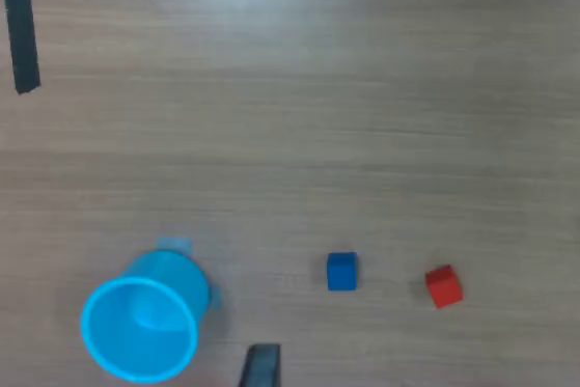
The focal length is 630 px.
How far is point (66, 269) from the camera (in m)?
0.608
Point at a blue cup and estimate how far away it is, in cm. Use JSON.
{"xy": [143, 319], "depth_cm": 61.1}
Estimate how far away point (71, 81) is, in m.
0.560
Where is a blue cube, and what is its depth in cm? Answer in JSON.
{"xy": [341, 272], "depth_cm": 56.3}
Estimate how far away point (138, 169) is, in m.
0.578
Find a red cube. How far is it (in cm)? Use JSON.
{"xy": [443, 285], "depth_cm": 56.2}
